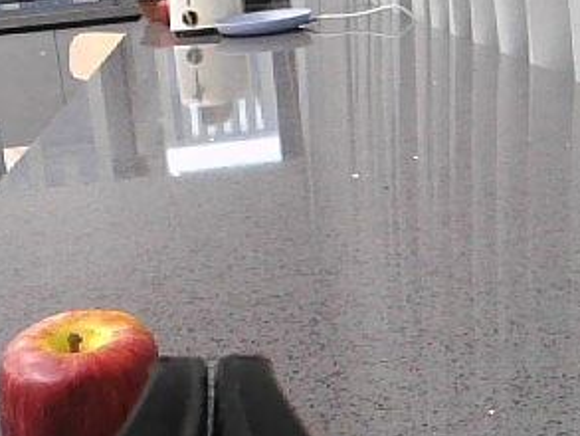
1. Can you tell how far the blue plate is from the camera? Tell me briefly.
Maybe 216.5 centimetres.
